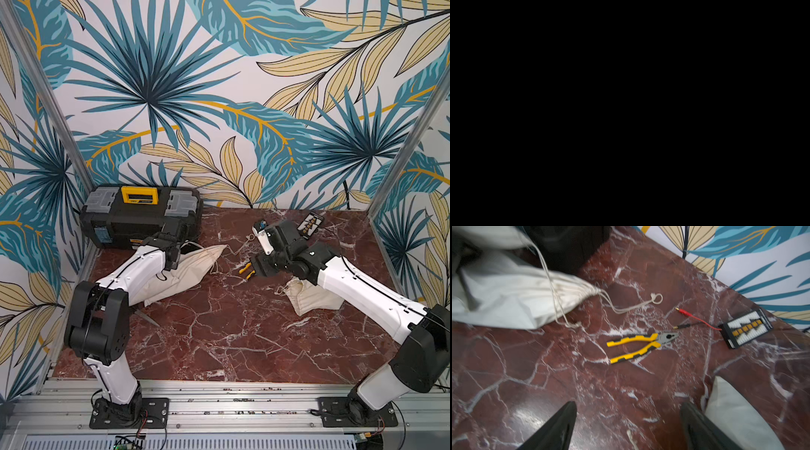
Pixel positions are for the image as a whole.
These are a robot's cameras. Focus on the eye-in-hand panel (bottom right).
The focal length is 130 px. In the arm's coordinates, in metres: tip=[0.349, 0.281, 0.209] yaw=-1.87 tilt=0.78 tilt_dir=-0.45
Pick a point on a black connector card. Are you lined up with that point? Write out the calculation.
Black connector card: at (746, 329)
Going straight down, the gripper lands at: (615, 388)
Offset right in the picture ≈ 0.341 m
Offset up in the picture ≈ 0.139 m
Picture right, in the arm's axes = (cos(yaw), sin(yaw)) = (cos(-1.87), sin(-1.87)) = (-0.295, -0.956)
Picture up, in the arm's axes = (-sin(yaw), cos(yaw)) = (0.956, -0.295)
Move = offset right × picture right + offset up × picture up = 0.341 × (-0.295, -0.956) + 0.139 × (0.956, -0.295) = (0.032, -0.367) m
Target = tip + move = (0.349, 0.281) + (0.032, -0.367) = (0.381, -0.086) m
Distance to move = √(0.032² + (-0.367)²) = 0.368 m
Lined up (within 0.02 m)? 0.368 ≥ 0.02, so no
